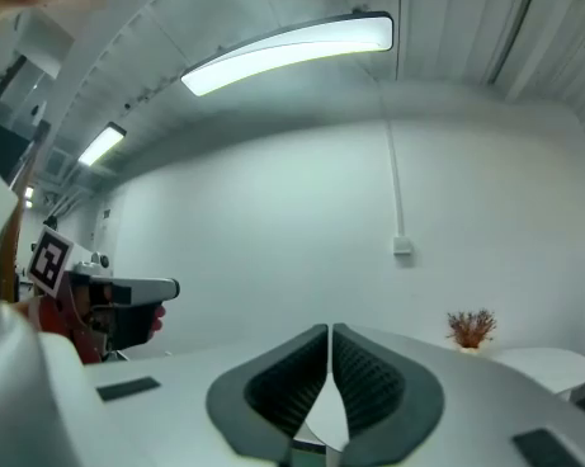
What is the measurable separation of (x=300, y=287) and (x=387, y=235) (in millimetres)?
578

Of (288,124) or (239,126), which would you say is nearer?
(288,124)

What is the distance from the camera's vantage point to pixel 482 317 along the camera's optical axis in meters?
0.564

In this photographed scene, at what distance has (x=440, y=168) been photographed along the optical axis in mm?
893

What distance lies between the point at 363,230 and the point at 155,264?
1829 millimetres

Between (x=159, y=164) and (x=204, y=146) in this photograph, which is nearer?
(x=204, y=146)

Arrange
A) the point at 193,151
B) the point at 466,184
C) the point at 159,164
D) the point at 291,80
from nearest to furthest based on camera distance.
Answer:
the point at 466,184 < the point at 291,80 < the point at 193,151 < the point at 159,164

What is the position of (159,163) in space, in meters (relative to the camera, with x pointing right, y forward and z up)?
(-1.571, 1.997, 0.793)

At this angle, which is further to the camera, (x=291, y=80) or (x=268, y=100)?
(x=268, y=100)

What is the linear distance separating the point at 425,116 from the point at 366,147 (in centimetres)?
50.9

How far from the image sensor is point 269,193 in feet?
4.253

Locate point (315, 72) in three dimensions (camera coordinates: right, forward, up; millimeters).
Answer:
(128, 1203, 1232)

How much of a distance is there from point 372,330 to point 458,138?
4.294ft

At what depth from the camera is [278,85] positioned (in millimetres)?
1361

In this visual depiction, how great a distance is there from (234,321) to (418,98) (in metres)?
2.031

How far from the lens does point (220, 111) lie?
168.2 centimetres

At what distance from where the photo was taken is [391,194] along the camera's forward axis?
985 mm

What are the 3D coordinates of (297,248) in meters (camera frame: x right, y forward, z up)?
(0.029, 1.142, -0.087)

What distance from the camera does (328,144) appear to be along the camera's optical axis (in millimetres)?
1205

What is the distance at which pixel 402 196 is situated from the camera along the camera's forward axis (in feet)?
3.145

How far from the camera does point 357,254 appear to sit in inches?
39.43

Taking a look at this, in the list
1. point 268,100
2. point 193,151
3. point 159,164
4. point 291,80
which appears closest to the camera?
point 291,80

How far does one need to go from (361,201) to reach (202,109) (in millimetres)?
1770
